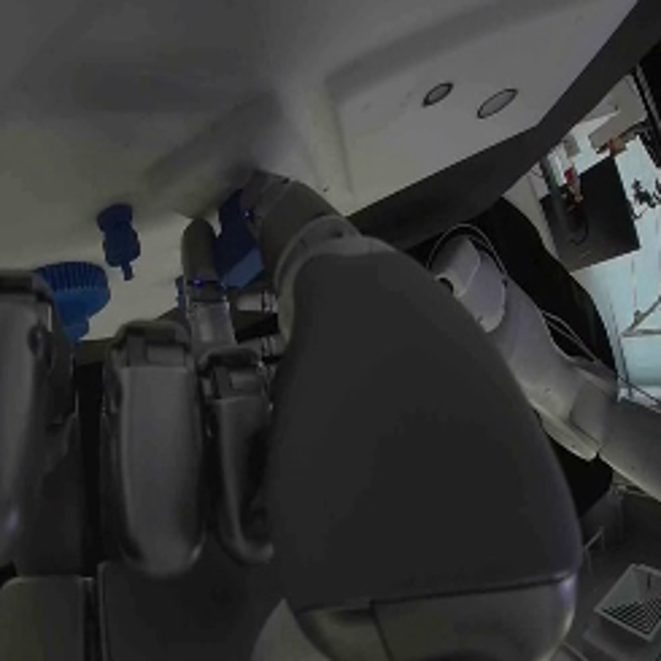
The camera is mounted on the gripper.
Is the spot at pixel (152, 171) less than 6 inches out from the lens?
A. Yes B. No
A.
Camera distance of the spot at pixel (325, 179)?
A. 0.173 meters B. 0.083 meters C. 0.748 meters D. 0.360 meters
A.
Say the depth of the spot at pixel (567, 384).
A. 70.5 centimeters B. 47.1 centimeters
B.
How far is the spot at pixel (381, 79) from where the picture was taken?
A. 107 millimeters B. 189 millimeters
A.
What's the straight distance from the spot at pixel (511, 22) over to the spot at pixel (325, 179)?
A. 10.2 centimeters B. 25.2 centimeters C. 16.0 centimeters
A.
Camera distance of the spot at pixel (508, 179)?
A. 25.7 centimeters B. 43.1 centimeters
B.
